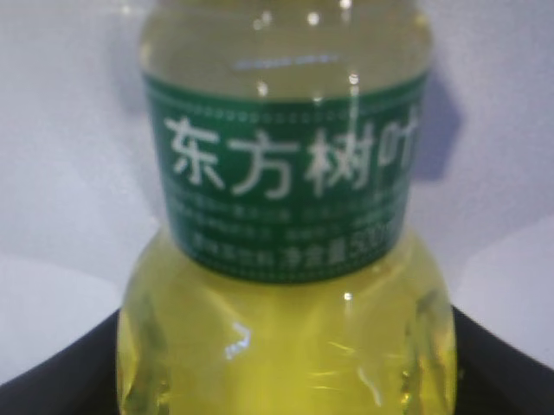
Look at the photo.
| pixel (x=117, y=204) / pixel (x=93, y=154) distance (millimeters) | 15 |
| camera range to pixel (x=13, y=105) (millimeters) | 97 |
| pixel (x=74, y=245) depth (millimeters) | 121 |
| pixel (x=535, y=29) camera range (millimeters) | 91 |
| depth to pixel (x=93, y=154) (millimeters) | 105 |
| range pixel (x=535, y=29) to pixel (x=440, y=161) (millimeters) | 34 |
